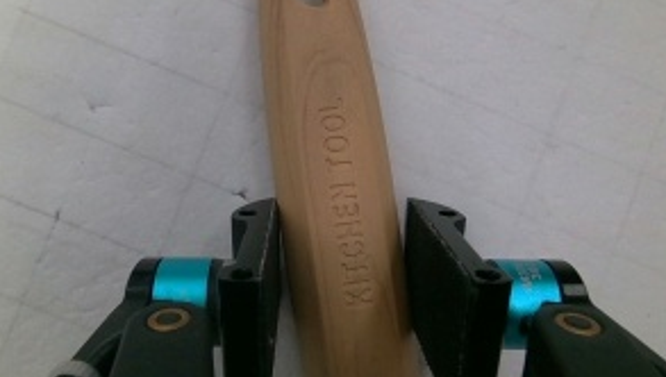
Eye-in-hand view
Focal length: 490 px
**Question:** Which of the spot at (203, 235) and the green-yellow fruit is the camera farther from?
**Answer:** not in frame

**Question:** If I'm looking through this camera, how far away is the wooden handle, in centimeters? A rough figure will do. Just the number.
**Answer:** 8

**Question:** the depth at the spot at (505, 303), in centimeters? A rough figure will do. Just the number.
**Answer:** 7

